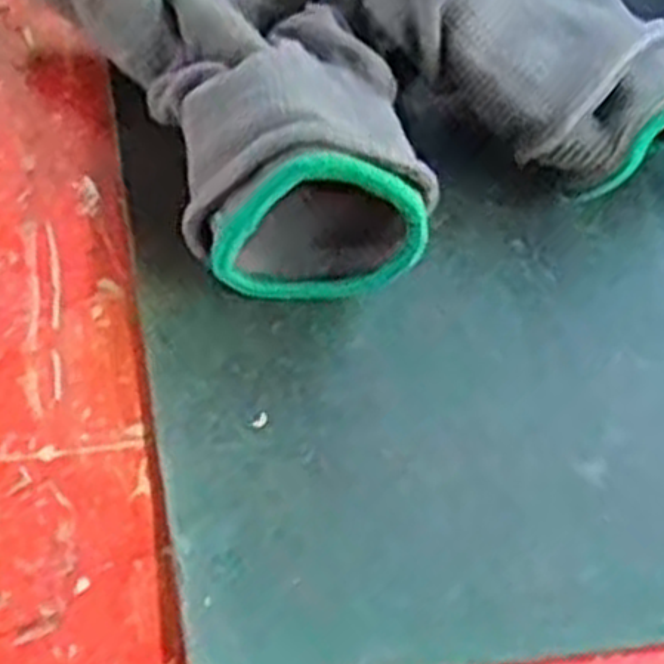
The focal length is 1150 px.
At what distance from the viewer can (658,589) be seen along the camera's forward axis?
0.958ft

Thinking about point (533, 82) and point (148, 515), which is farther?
point (533, 82)

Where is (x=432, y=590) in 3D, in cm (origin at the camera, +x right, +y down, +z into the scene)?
(2.5, 6.4, 28.4)

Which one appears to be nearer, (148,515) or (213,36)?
(148,515)

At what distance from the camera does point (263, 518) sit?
0.290 meters

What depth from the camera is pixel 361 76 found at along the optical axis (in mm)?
351

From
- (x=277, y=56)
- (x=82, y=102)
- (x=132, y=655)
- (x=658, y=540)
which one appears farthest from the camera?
(x=82, y=102)

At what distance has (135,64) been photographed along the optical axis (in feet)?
1.226

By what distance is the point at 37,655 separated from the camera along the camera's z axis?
10.40 inches

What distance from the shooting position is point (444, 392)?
0.324 meters

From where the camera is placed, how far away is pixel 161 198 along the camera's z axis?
0.358m

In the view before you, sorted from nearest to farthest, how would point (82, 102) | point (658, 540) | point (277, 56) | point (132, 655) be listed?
1. point (132, 655)
2. point (658, 540)
3. point (277, 56)
4. point (82, 102)

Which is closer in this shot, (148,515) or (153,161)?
(148,515)

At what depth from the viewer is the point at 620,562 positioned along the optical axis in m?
0.296

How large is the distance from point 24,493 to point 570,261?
0.177 meters

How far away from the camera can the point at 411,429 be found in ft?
1.030

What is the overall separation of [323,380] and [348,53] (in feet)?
0.338

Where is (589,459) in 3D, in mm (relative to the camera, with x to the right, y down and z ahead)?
(69, 34, 315)

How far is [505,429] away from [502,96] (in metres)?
0.101

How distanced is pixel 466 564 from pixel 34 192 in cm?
17.8

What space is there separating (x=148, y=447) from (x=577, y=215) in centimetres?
15.5

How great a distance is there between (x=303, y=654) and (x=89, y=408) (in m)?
0.091

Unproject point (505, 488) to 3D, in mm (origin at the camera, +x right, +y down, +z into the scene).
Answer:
(46, 41, 306)
